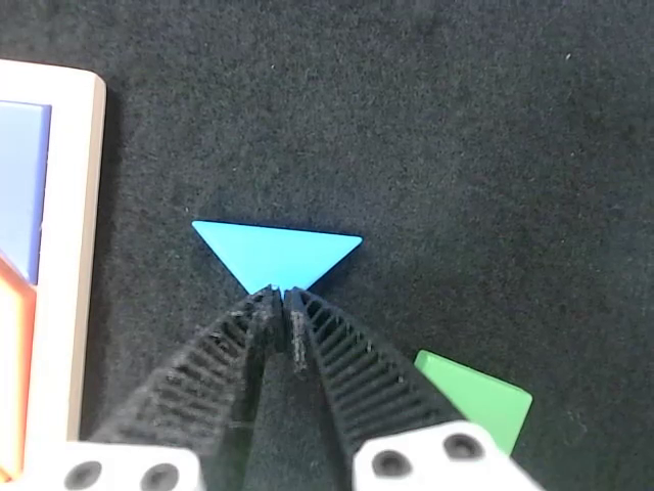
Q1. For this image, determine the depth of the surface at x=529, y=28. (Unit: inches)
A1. 5.9

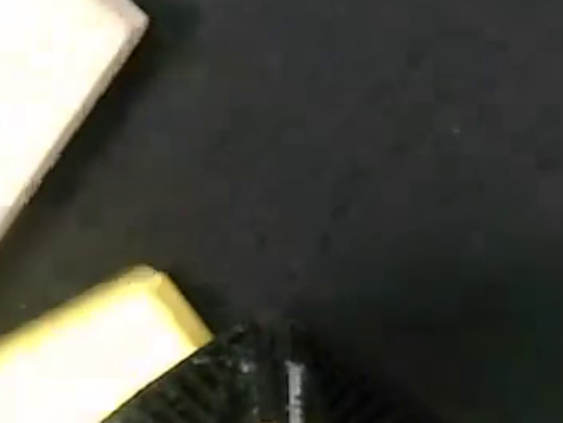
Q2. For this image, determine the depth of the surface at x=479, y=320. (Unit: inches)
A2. 4.9

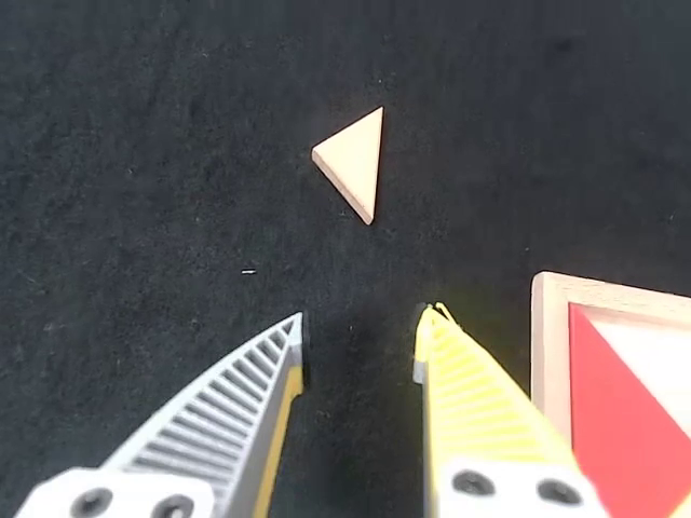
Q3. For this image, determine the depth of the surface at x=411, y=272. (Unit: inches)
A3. 7.1

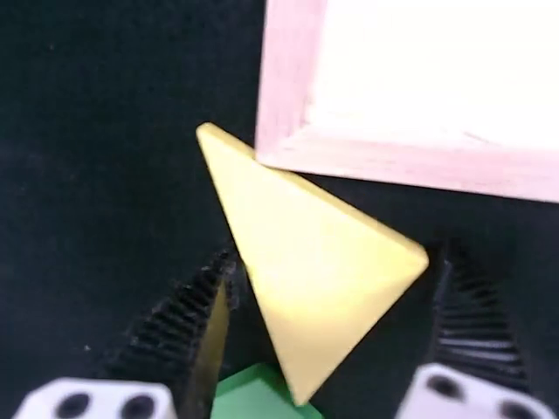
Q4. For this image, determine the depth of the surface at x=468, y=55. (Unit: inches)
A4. 3.4

